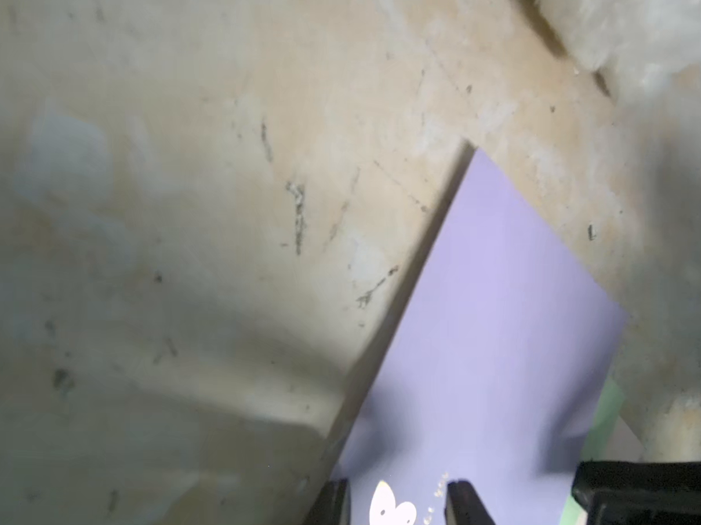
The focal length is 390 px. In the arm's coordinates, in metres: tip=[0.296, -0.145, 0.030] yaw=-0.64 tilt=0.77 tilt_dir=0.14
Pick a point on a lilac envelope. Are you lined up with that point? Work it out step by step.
Lilac envelope: at (498, 322)
Going straight down, the gripper lands at: (371, 475)
Offset right in the picture ≈ 0.050 m
Offset up in the picture ≈ 0.038 m
Picture right, in the arm's axes = (cos(yaw), sin(yaw)) = (cos(-0.64), sin(-0.64)) = (0.802, -0.597)
Picture up, in the arm's axes = (-sin(yaw), cos(yaw)) = (0.597, 0.802)
Move = offset right × picture right + offset up × picture up = 0.050 × (0.802, -0.597) + 0.038 × (0.597, 0.802) = (0.063, 0.001) m
Goal = tip + move = (0.296, -0.145) + (0.063, 0.001) = (0.359, -0.144) m
Length of the move = √(0.063² + 0.001²) = 0.063 m
Lined up (within 0.02 m)? 0.063 ≥ 0.02, so no
